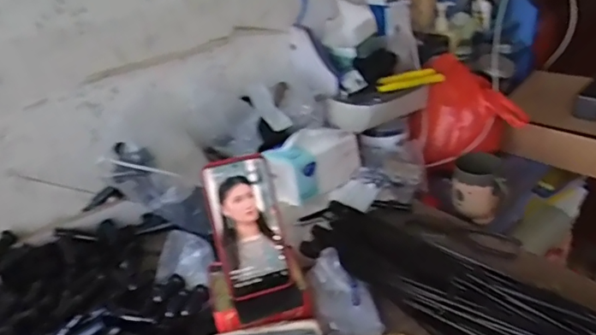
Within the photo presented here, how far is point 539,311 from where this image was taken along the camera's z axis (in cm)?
56.7

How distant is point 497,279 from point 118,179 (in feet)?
1.729

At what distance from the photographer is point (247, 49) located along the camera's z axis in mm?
942

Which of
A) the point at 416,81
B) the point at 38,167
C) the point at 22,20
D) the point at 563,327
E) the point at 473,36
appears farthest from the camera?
the point at 473,36

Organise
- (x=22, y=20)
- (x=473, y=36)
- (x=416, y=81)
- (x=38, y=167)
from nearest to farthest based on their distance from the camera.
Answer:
(x=22, y=20) < (x=38, y=167) < (x=416, y=81) < (x=473, y=36)

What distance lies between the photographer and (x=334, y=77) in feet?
3.103

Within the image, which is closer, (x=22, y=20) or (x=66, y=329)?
(x=66, y=329)

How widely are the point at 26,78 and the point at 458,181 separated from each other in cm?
68.7

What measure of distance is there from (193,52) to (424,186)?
18.43 inches

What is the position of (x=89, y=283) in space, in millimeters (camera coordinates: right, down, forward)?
(-290, 164, 726)

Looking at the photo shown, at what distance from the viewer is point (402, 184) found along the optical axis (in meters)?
0.885

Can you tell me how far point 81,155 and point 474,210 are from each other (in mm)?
663

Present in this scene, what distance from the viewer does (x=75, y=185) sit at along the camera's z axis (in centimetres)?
83.1

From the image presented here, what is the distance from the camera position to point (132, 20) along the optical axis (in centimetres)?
81.4

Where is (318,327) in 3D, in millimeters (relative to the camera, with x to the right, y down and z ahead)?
(25, 189, 586)

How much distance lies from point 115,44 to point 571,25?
3.785 ft

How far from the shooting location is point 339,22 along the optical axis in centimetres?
103.0

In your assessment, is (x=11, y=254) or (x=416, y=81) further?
(x=416, y=81)

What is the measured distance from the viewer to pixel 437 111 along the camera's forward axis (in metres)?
0.995

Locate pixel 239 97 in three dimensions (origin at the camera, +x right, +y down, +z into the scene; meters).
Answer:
(-0.106, -0.128, 0.950)

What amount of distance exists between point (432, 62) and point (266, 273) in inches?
26.32

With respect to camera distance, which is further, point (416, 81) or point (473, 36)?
point (473, 36)

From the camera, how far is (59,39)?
75.4 cm
